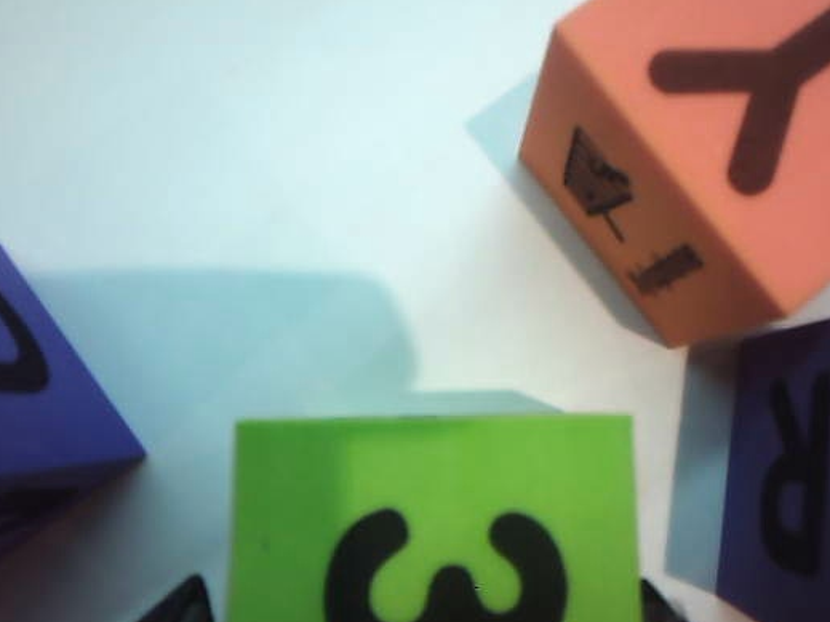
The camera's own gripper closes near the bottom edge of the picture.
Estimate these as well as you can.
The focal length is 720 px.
Q1. I'm aiming for the orange foam cube at (765, 96): left or right from here?
A1. right

Q2. Quick one: fingertip distance to the green cube at (451, 557), in cm?
A2. 1.1

Q3. How far is the orange foam cube at (765, 96) in front of your fingers, counting only the direction they point, in cm?
A3. 3.7

Q4. End effector frame, image vertical: up or down toward the orange foam cube at (765, 96)?
A4. up

